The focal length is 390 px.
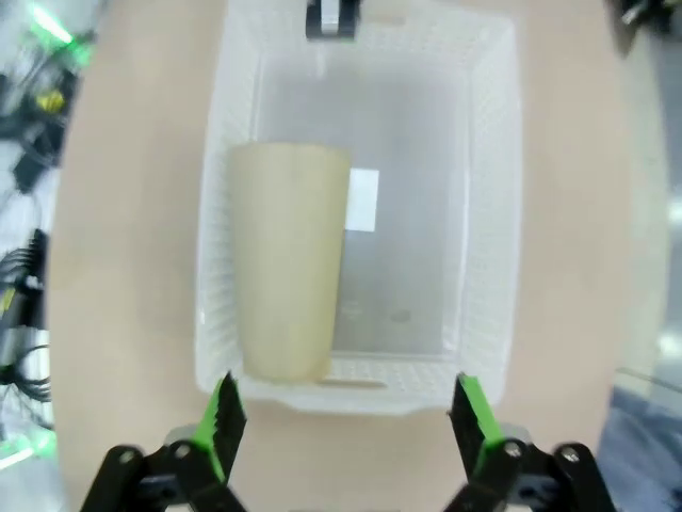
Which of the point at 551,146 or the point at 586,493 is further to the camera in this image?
the point at 551,146

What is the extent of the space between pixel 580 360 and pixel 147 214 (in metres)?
0.43

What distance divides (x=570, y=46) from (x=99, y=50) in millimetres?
507

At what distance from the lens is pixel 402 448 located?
0.32 meters

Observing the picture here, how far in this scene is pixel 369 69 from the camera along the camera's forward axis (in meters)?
0.31

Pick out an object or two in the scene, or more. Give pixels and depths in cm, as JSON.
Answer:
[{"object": "small white label", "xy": [362, 198], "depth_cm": 31.6}]

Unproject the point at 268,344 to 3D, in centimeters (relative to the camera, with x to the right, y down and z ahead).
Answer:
(-4.8, 4.8, 24.6)

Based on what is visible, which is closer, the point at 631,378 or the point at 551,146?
the point at 551,146

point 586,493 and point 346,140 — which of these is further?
point 346,140

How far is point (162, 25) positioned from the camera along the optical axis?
1.024ft

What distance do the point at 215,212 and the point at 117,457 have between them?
188mm

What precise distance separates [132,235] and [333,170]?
0.20m

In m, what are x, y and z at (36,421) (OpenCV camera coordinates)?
(-0.498, 0.247, 0.454)

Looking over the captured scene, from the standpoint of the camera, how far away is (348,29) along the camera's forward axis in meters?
0.18

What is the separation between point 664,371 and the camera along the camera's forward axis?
1.20 m

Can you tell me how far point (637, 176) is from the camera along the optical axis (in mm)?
1183

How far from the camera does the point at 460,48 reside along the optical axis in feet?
0.90

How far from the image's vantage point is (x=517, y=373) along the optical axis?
0.32 meters
